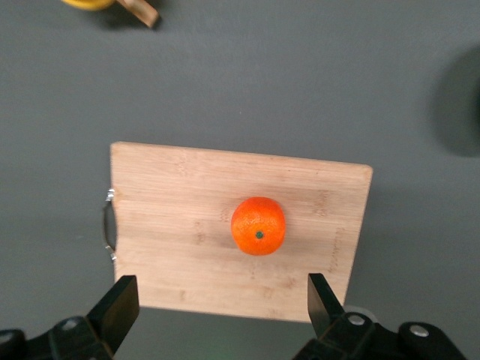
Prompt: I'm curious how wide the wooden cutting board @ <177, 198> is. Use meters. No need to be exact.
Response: 0.32

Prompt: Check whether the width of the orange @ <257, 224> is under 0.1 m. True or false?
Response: true

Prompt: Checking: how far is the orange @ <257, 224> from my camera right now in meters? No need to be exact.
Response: 0.32

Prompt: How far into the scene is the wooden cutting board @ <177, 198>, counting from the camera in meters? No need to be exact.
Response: 0.38

